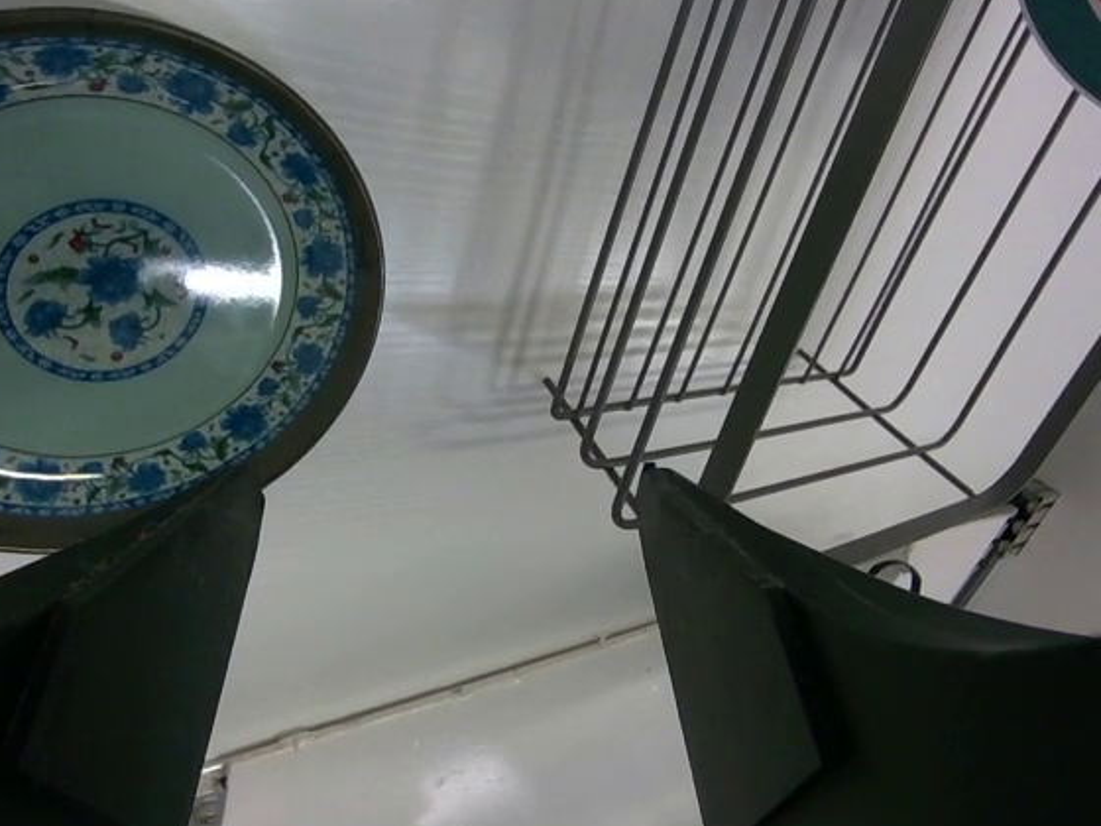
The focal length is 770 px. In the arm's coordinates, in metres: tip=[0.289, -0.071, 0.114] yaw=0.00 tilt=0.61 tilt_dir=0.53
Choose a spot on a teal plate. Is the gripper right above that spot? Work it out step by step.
Teal plate: at (115, 280)
Spot straight below the gripper: (264, 274)
Error right in the picture ≈ -0.040 m
Error up in the picture ≈ 0.008 m
Picture right, in the arm's axes = (cos(yaw), sin(yaw)) = (cos(0.00), sin(0.00)) = (1.000, 0.000)
Picture up, in the arm's axes = (-sin(yaw), cos(yaw)) = (0.000, 1.000)
Move = error right * picture right + error up * picture up = -0.040 * (1.000, 0.000) + 0.008 * (0.000, 1.000) = (-0.040, 0.008) m
New position = tip + move = (0.289, -0.071) + (-0.040, 0.008) = (0.249, -0.063) m
Distance to move = sqrt((-0.040)^2 + 0.008^2) = 0.041 m
Lined up (within 0.02 m)? 0.041 >= 0.02, so no
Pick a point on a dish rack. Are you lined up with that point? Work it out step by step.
Dish rack: at (840, 313)
Spot straight below the gripper: (264, 274)
Error right in the picture ≈ 0.302 m
Error up in the picture ≈ -0.099 m
Picture right, in the arm's axes = (cos(yaw), sin(yaw)) = (cos(0.00), sin(0.00)) = (1.000, 0.000)
Picture up, in the arm's axes = (-sin(yaw), cos(yaw)) = (0.000, 1.000)
Move = error right * picture right + error up * picture up = 0.302 * (1.000, 0.000) + (-0.099) * (0.000, 1.000) = (0.302, -0.099) m
New position = tip + move = (0.289, -0.071) + (0.302, -0.099) = (0.591, -0.170) m
Distance to move = sqrt(0.302^2 + (-0.099)^2) = 0.318 m
Lined up (within 0.02 m)? 0.318 >= 0.02, so no
